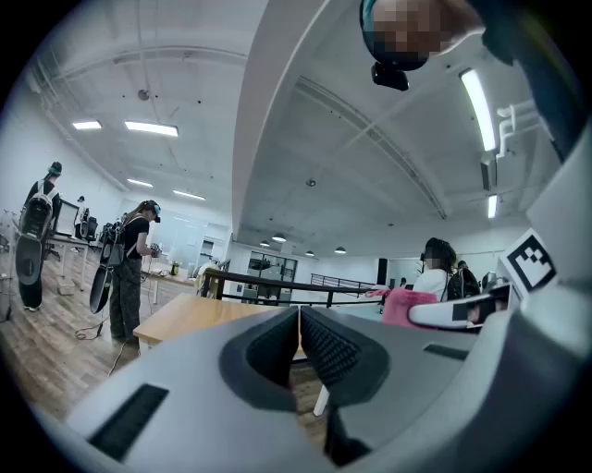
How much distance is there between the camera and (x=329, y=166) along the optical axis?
9.904ft

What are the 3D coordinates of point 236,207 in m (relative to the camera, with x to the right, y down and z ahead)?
(-1.245, -0.612, 2.705)

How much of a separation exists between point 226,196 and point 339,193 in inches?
170.29

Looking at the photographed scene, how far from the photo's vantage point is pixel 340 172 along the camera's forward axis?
3.118m

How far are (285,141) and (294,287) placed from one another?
276.6 cm

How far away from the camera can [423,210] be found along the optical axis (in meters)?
3.601

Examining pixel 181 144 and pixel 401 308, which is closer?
pixel 401 308

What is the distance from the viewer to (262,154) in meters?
2.966

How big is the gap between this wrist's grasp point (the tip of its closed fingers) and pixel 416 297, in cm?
15.7

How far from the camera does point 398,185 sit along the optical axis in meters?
2.990

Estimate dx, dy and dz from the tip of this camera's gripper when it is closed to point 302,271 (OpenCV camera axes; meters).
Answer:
(0.270, 1.734, 6.987)

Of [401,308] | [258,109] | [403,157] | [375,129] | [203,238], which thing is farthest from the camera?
[203,238]

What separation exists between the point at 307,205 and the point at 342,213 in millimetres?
1339

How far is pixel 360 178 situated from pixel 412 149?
1448 mm

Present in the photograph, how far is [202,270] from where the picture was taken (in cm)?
124.6

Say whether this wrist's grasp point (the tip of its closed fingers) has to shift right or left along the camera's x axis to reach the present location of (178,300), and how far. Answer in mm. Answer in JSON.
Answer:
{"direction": "left", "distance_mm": 912}

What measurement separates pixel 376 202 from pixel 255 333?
4717 mm

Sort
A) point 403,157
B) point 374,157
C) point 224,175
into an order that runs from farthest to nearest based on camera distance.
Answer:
point 224,175 > point 374,157 > point 403,157

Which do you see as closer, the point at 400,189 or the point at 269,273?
the point at 400,189

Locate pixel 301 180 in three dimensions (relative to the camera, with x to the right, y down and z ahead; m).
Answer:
(0.123, -1.574, 3.704)

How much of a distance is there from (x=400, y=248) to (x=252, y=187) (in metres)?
6.089

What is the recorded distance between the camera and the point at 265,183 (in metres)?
4.033

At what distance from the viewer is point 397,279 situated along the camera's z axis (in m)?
5.046

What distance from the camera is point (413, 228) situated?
444.1cm

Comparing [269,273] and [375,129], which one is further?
[269,273]

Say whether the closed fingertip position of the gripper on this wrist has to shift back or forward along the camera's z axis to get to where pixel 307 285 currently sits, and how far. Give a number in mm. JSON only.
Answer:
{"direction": "forward", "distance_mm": 1595}

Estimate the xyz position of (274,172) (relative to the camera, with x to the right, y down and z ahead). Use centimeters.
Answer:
(-60.4, -175.1, 352.6)
